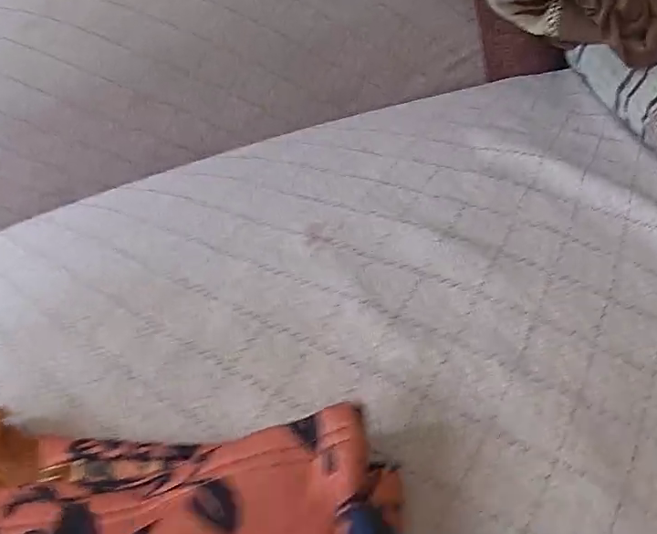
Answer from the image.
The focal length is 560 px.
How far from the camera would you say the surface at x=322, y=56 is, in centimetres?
44.7
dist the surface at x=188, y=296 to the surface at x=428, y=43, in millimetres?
290
